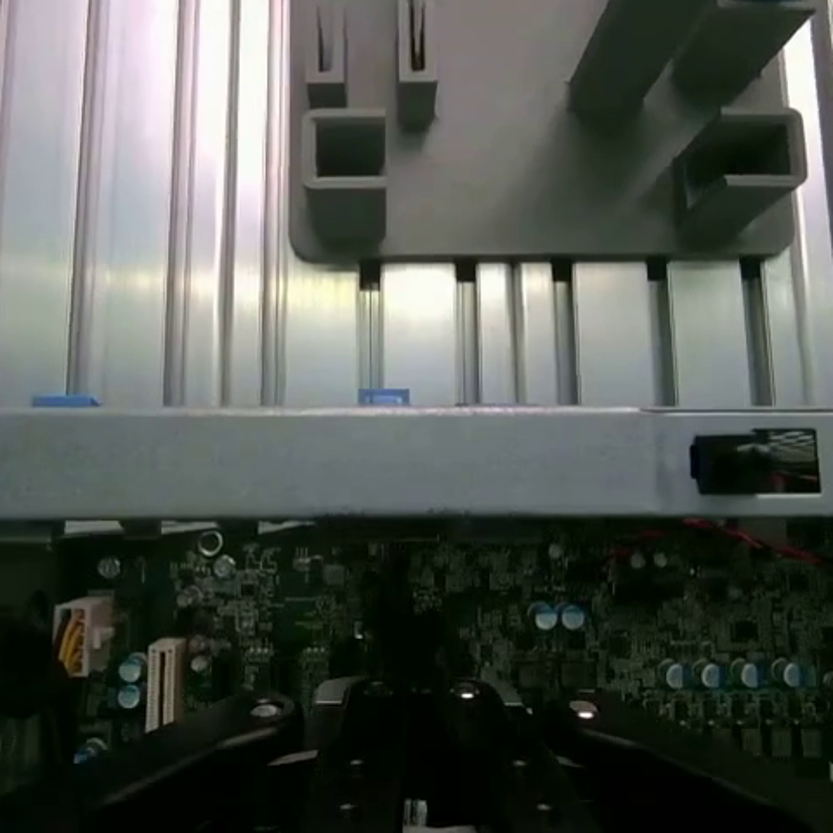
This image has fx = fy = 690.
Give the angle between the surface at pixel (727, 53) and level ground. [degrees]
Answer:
around 85°
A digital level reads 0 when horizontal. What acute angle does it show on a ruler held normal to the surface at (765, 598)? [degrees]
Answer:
around 89°
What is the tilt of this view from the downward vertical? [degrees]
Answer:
around 9°
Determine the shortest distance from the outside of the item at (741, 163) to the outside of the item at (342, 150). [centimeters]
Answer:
around 11.8 centimeters
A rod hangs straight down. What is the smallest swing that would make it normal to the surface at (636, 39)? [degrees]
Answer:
around 87°
